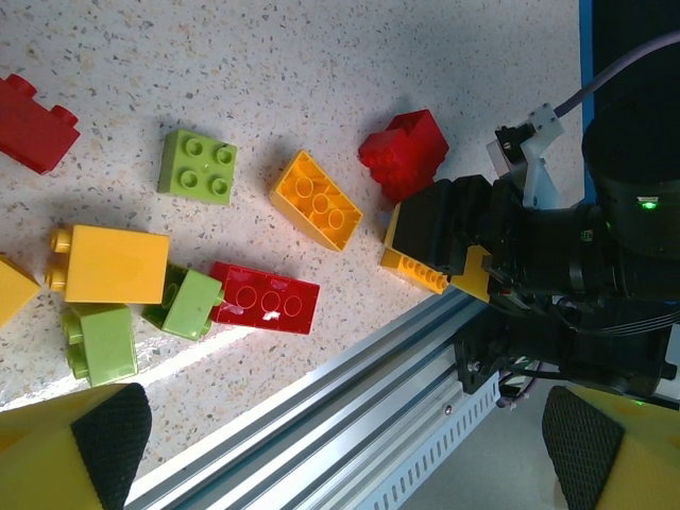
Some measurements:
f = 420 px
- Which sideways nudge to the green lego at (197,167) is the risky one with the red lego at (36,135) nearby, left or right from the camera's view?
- left
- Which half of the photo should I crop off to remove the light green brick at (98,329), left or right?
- left
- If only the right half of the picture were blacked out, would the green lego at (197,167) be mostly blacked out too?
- no
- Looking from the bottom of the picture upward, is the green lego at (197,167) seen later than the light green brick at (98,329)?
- yes
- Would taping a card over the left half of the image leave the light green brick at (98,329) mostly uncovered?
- no
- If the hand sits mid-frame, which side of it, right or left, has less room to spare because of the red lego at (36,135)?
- left
